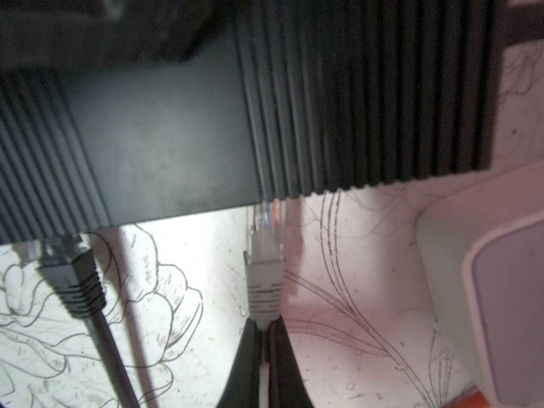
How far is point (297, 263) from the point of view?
90mm

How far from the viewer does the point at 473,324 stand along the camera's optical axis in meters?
0.072

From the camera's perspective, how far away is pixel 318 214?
0.084 metres

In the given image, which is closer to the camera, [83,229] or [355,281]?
[83,229]

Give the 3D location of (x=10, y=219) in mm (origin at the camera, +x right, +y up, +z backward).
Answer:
(-67, -4, -56)

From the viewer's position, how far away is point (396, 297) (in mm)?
95

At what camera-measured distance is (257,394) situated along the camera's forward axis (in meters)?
0.061

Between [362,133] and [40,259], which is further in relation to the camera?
[40,259]

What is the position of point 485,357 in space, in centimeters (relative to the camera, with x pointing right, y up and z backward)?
(6.6, -4.4, -7.5)

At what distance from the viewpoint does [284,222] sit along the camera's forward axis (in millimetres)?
83

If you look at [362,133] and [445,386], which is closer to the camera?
[362,133]

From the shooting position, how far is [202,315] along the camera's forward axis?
0.098m

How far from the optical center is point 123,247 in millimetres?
88

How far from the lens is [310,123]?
1.92 inches

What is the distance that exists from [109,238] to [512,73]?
144 mm

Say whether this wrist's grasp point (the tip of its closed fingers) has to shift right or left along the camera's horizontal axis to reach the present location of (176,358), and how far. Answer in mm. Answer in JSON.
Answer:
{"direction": "left", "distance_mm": 39}

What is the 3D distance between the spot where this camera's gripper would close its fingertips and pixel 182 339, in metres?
0.036

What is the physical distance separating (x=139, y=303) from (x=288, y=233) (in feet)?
0.228

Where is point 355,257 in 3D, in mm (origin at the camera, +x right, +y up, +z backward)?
(32, -19, -90)

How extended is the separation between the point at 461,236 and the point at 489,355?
0.126 ft

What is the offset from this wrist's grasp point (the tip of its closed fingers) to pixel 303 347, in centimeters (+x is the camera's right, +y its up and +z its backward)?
(1.9, -1.1, -0.8)

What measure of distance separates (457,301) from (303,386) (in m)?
0.054

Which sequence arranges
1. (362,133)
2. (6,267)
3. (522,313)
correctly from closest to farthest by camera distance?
(362,133)
(522,313)
(6,267)

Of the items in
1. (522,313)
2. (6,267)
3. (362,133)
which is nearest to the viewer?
(362,133)

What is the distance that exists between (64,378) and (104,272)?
0.067m

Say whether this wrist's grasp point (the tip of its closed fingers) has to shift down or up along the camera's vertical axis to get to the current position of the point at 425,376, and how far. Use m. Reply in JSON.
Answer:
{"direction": "down", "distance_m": 0.024}

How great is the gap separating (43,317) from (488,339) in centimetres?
16.9
